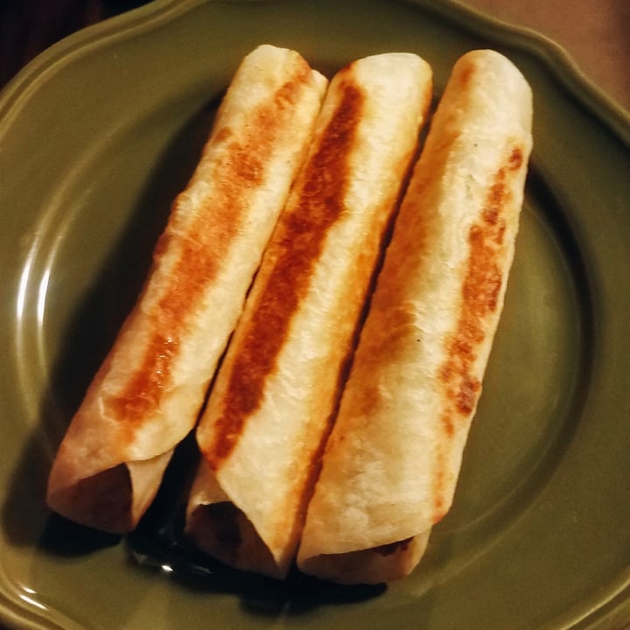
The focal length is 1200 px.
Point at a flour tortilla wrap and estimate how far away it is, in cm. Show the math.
Position in the image: (424, 335)
Edge pixels: (354, 580), (503, 59)
Size in the image = sqrt((503 - 354)^2 + (580 - 59)^2) = 542 px
Physical size ≈ 16.5 cm
Depth = focal length * physical size / size in the image = 1200 * 16.5 / 542 = 36.5 cm
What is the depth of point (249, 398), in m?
0.358
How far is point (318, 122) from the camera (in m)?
0.421
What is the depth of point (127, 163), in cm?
43.2
